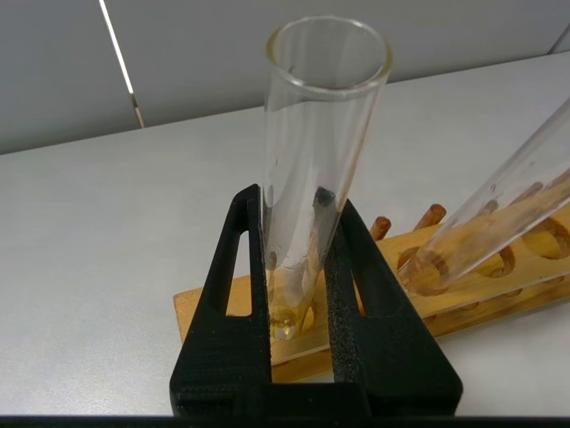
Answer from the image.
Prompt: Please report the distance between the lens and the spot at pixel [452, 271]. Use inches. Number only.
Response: 5.7

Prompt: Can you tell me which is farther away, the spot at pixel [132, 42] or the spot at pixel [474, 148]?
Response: spot at pixel [474, 148]

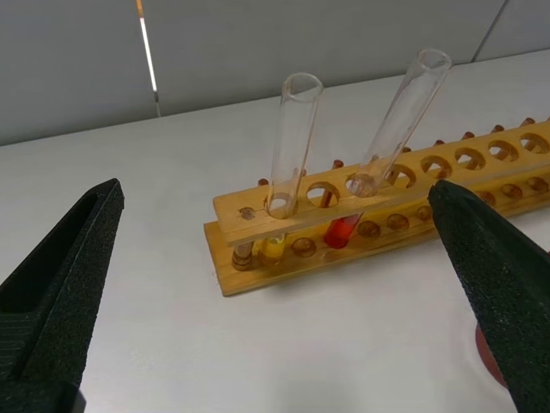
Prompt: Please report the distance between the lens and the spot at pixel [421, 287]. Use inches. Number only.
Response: 13.5

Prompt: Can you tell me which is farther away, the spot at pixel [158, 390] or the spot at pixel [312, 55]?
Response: spot at pixel [312, 55]

